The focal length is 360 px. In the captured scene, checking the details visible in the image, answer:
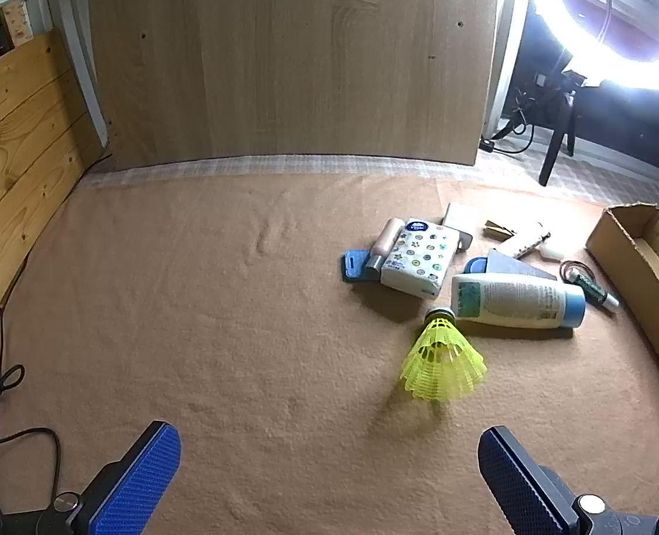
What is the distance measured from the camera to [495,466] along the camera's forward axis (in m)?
0.08

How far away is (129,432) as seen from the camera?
24.5 cm

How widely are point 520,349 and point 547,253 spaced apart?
5.89 inches

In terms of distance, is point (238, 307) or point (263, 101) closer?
point (238, 307)

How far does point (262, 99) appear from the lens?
17.27 inches

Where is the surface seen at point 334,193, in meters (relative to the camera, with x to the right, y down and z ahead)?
(0.006, -0.091, 0.444)

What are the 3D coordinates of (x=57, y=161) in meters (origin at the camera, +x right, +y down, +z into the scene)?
(-0.406, -0.178, 0.424)

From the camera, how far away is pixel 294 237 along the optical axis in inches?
15.36

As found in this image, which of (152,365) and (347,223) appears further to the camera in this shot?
(347,223)

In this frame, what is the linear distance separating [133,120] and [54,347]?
31.1 cm

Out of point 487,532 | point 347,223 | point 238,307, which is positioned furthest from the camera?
point 347,223

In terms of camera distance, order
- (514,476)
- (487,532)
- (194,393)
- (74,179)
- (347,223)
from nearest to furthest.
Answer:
(514,476) → (487,532) → (194,393) → (347,223) → (74,179)

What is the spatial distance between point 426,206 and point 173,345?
321mm

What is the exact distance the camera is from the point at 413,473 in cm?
22.8

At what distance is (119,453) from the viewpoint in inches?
9.14

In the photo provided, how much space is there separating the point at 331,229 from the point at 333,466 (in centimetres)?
24.7

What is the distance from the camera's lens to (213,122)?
0.45 metres

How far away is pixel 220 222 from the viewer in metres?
0.41

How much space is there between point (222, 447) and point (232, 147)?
382 millimetres

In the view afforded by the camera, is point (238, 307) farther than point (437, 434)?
Yes

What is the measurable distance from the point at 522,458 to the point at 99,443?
1.012ft

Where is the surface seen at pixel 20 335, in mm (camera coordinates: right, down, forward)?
(-360, 64, 307)

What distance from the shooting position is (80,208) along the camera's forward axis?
460mm
